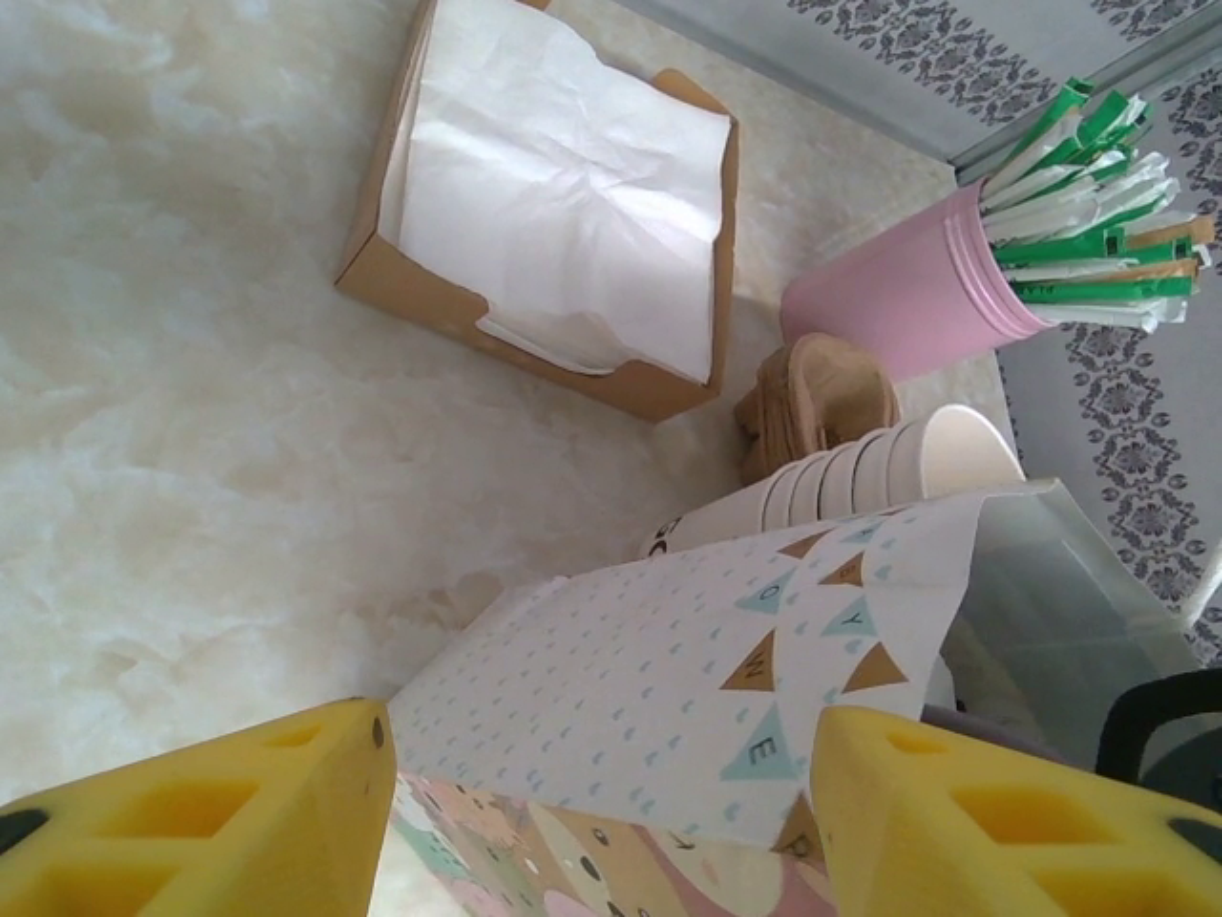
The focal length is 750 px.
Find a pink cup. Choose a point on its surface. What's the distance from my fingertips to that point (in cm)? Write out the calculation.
Where the fingertips would meet: pixel (604, 739), depth ≈ 9.4 cm
Pink cup: pixel (923, 297), depth ≈ 47.6 cm
Ahead = object depth - fingertip depth = 47.6 - 9.4 = 38.2 cm
Right of the fingertips ≈ 20.6 cm
Down from the fingertips ≈ -14.1 cm
Straight-line distance = √(ahead² + right² + down²) = √(38.2² + 20.6² + (-14.1)²) = 45.6 cm
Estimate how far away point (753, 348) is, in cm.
53.8
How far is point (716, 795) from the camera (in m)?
0.14
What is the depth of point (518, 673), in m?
0.26
